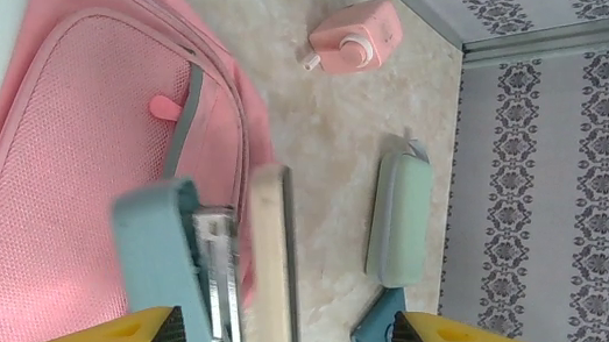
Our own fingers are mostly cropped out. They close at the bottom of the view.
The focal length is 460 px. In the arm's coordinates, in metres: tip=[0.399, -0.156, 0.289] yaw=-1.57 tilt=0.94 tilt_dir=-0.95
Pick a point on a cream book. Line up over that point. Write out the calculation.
Cream book: at (268, 278)
Going straight down, the gripper lands at: (1, 242)
Error right in the picture ≈ 0.048 m
Error up in the picture ≈ -0.004 m
Picture right, in the arm's axes = (cos(yaw), sin(yaw)) = (cos(-1.57), sin(-1.57)) = (0.001, -1.000)
Picture up, in the arm's axes = (-sin(yaw), cos(yaw)) = (1.000, 0.001)
Move = error right * picture right + error up * picture up = 0.048 * (0.001, -1.000) + (-0.004) * (1.000, 0.001) = (-0.004, -0.048) m
Goal = tip + move = (0.399, -0.156) + (-0.004, -0.048) = (0.395, -0.204) m
Length of the move = sqrt((-0.004)^2 + (-0.048)^2) = 0.048 m
Already lined up (within 0.02 m)? 0.048 >= 0.02, so no
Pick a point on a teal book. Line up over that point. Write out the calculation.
Teal book: at (171, 266)
Going straight down, the gripper lands at: (1, 242)
Error right in the picture ≈ 0.030 m
Error up in the picture ≈ -0.002 m
Picture right, in the arm's axes = (cos(yaw), sin(yaw)) = (cos(-1.57), sin(-1.57)) = (0.001, -1.000)
Picture up, in the arm's axes = (-sin(yaw), cos(yaw)) = (1.000, 0.001)
Move = error right * picture right + error up * picture up = 0.030 * (0.001, -1.000) + (-0.002) * (1.000, 0.001) = (-0.002, -0.030) m
Goal = tip + move = (0.399, -0.156) + (-0.002, -0.030) = (0.397, -0.186) m
Length of the move = sqrt((-0.002)^2 + (-0.030)^2) = 0.030 m
Already lined up (within 0.02 m)? 0.030 >= 0.02, so no
